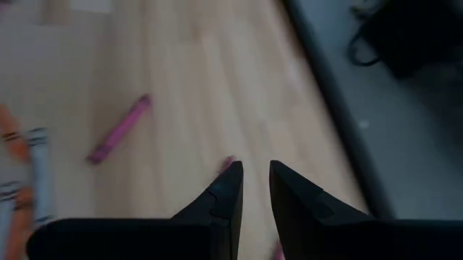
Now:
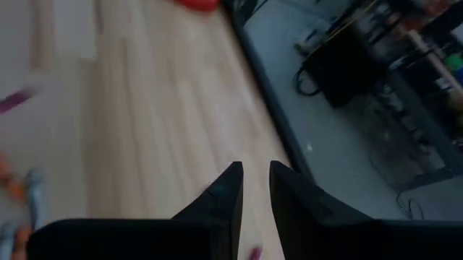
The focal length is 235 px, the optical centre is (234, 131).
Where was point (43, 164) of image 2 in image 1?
[48, 123]
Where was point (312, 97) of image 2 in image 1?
[369, 67]
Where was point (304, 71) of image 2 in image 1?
[361, 38]
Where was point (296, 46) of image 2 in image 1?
[352, 8]
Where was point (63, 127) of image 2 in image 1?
[71, 85]
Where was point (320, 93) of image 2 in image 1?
[380, 62]
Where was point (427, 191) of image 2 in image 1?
out of view
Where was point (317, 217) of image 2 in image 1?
on the gripper
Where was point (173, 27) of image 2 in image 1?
out of view
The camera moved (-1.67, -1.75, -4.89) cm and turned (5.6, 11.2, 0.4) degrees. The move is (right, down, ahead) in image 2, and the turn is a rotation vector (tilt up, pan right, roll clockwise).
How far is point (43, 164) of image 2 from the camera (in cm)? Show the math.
Same point in image 1: (48, 123)
Lens distortion: small
With the camera's turn undone = (48, 123) rotated by (-5.6, -11.2, -0.4) degrees = (-42, 149)
Parallax in x = -42 - 43 = -85 px
Pixels from centre = -42 - 234 = -276 px
Depth = (focal length × move right - pixels from centre × move ahead) / parallax = (235 × (-1.67) - (-276) × (-4.89)) / (-85) = (-392.45 - 1349.64) / (-85) = -1742.09 / (-85) = 20.5 cm
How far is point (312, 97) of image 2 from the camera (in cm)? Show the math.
Same point in image 1: (369, 67)
Lens distortion: small
With the camera's turn undone = (369, 67) rotated by (-5.6, -11.2, -0.4) degrees = (311, 95)
Parallax in y = 95 - 97 = -2 px, too small to triangulate
Depth by eye ≈ 219.3 cm
